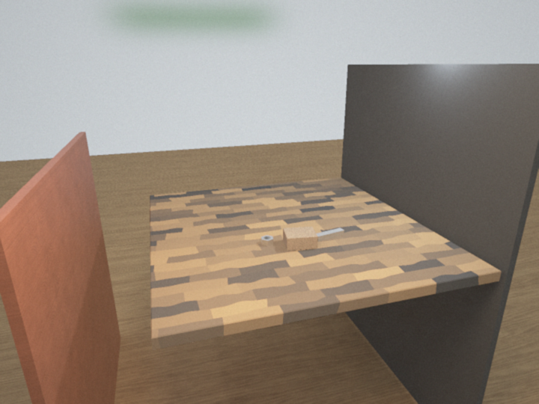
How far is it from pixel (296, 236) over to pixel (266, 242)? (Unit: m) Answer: Around 0.088m.
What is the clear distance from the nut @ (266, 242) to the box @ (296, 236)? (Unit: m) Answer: Around 0.031m.
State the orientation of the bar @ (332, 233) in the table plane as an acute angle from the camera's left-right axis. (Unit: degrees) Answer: Around 27°.
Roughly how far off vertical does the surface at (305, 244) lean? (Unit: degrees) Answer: Around 0°.
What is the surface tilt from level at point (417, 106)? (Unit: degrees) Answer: Around 90°.
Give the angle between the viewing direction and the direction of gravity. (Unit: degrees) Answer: Around 70°.
